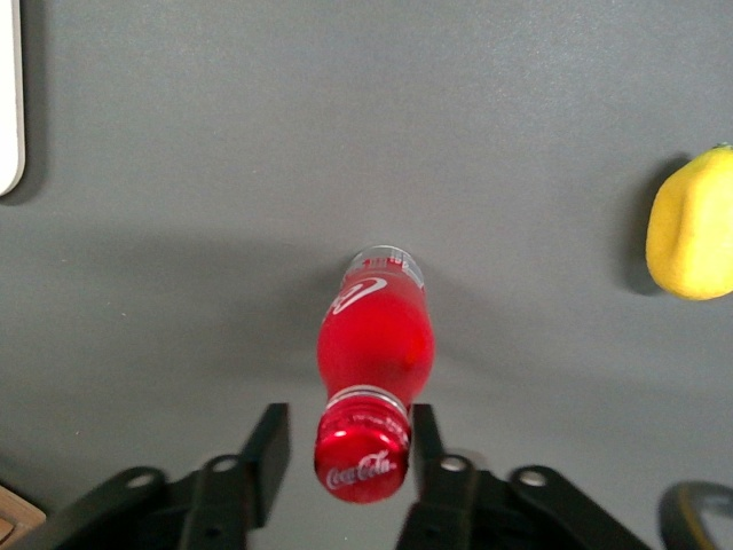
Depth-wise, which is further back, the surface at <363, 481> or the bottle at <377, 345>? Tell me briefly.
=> The bottle at <377, 345>, I'd say.
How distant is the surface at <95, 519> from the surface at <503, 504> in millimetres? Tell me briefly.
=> About 86 millimeters apart.
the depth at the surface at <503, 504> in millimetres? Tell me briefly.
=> It's about 99 millimeters away.
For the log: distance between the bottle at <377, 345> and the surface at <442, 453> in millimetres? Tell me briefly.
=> Looks like 57 millimeters.
